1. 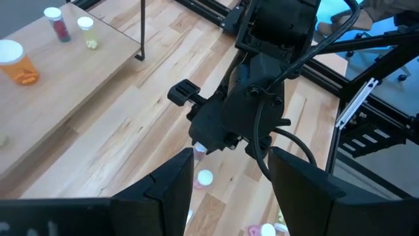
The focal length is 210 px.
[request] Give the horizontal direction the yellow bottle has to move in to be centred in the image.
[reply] right
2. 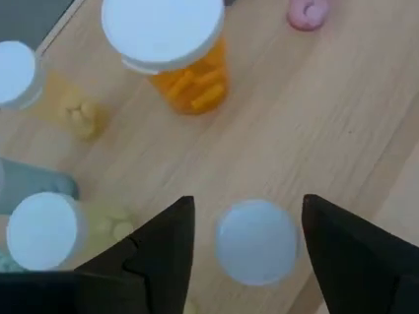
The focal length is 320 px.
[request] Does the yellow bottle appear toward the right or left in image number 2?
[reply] left
